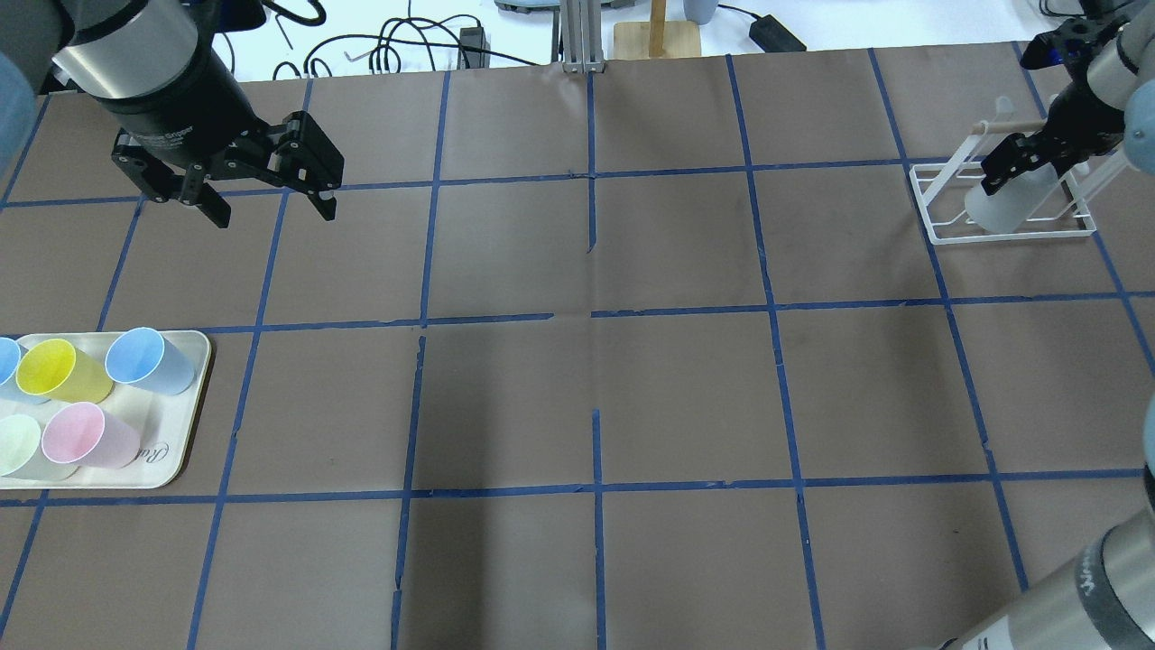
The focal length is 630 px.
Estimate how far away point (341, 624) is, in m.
0.738
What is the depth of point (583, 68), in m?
1.049
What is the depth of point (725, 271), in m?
0.901
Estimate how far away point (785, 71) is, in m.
1.046
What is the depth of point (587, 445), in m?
0.807
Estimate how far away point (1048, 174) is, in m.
0.753
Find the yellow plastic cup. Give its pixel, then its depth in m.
(51, 366), 0.843 m
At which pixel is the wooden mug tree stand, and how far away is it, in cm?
(657, 37), 114.2 cm
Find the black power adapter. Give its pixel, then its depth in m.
(768, 32), 1.164 m
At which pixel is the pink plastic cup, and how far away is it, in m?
(82, 434), 0.810 m
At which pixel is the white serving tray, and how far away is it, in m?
(164, 426), 0.841 m
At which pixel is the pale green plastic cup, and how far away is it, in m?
(21, 448), 0.801 m
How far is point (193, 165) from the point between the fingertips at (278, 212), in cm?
9.4
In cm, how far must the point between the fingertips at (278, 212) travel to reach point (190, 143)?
13.6
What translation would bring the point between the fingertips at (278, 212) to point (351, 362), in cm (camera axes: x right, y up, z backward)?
-6.0, -14.8, -33.6
